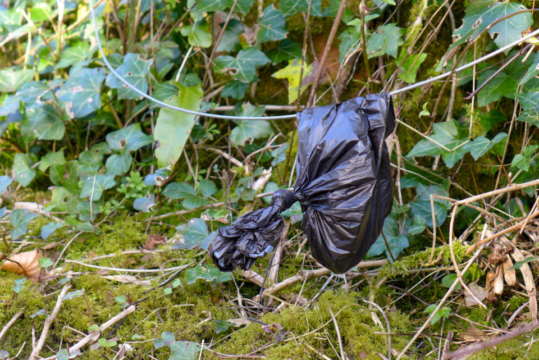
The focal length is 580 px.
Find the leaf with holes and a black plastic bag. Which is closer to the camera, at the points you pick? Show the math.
Leaf with holes: pixel (176, 124), depth ≈ 69.1 cm
Black plastic bag: pixel (326, 188), depth ≈ 46.8 cm
Comparison: 46.8 < 69.1
Closer to the camera: black plastic bag
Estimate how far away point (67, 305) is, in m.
0.581
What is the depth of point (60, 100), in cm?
75.5
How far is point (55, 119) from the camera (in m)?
0.764
